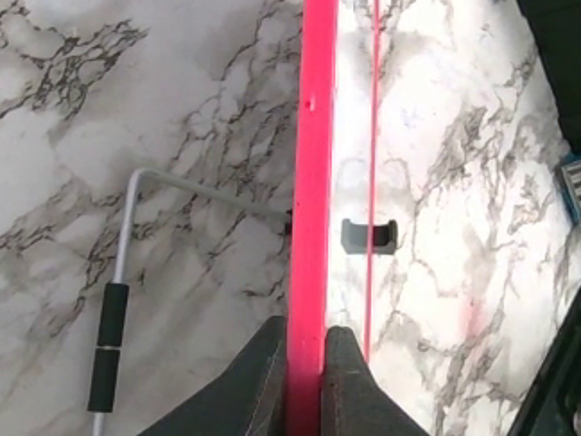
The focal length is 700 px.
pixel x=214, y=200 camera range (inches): 13.8
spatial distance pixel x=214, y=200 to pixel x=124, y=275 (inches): 2.5
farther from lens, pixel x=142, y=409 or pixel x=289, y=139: pixel x=289, y=139
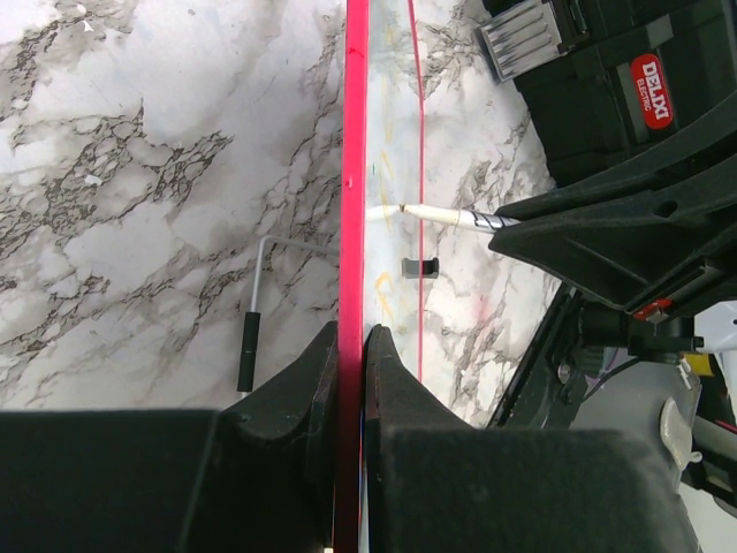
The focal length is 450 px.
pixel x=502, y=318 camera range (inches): 20.1
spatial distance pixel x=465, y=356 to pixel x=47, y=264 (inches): 14.3
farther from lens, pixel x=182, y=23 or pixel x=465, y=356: pixel x=465, y=356
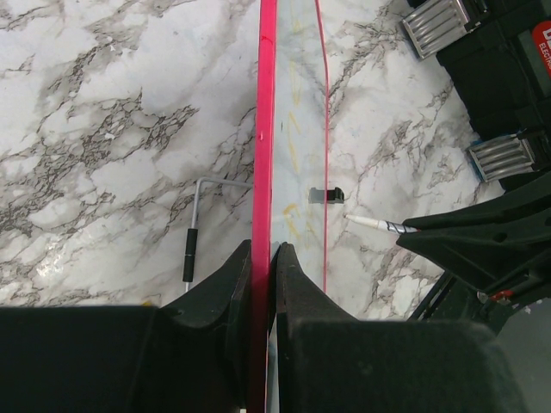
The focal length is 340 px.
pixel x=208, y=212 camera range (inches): 13.9
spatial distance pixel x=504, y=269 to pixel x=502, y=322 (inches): 14.7
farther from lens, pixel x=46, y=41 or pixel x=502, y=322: pixel x=502, y=322
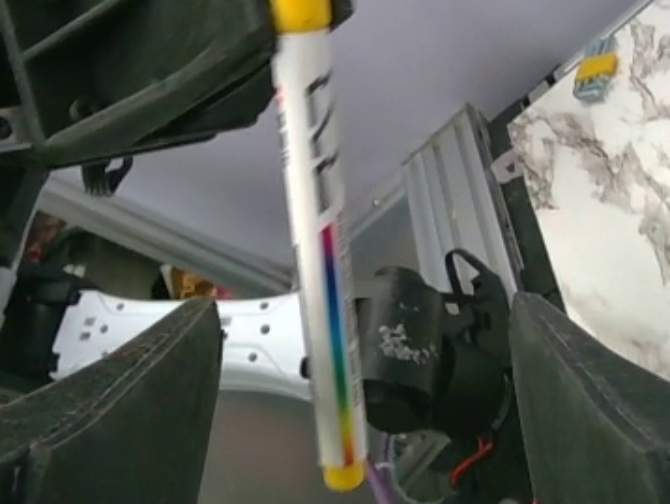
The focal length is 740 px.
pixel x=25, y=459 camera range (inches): 3.1
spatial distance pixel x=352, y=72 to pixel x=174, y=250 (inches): 10.3
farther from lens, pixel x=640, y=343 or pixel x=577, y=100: pixel x=577, y=100
